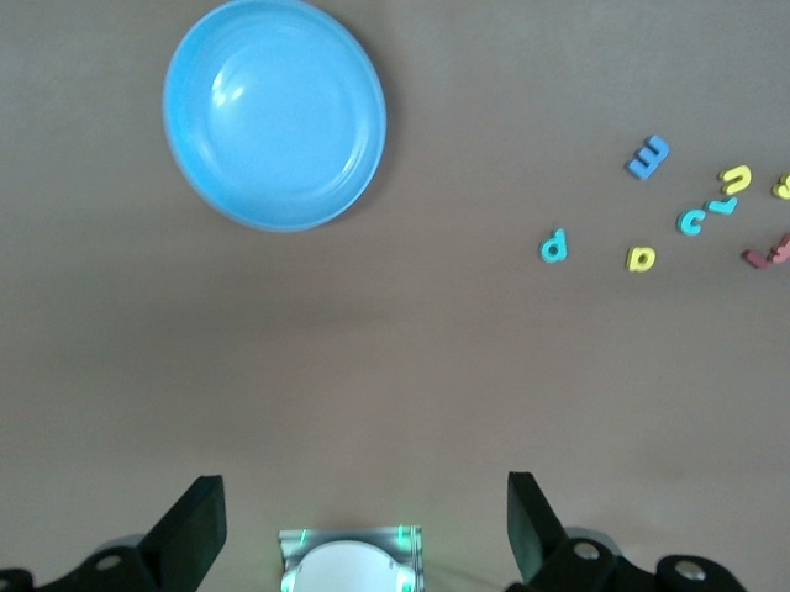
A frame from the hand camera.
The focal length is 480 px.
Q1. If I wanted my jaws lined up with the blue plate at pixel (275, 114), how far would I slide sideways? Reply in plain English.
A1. The off-center distance of the blue plate at pixel (275, 114) from the gripper centerline is 10.4cm to the left.

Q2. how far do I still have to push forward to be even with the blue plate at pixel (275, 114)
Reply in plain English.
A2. In the gripper's forward direction, the gap from the tips to the blue plate at pixel (275, 114) measures 29.7cm.

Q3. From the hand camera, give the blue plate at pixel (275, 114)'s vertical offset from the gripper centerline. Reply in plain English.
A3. The up/down move of the end effector in its own frame that lines it up with the blue plate at pixel (275, 114) is 21.1cm up.

